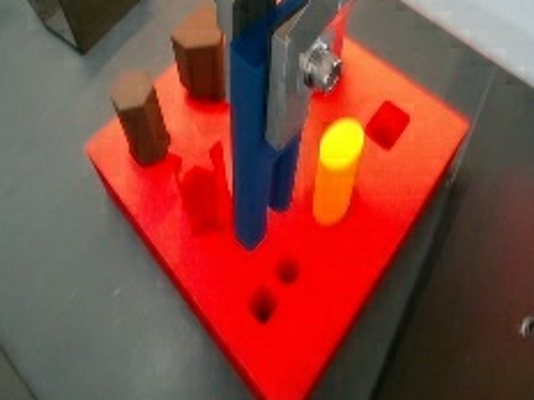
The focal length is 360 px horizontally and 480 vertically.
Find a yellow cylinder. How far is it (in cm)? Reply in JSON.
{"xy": [337, 171], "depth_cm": 22.1}
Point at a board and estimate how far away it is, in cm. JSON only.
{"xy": [334, 332], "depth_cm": 22.6}
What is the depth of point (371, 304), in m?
0.281
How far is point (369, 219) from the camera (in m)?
0.259
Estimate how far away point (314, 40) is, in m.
0.111
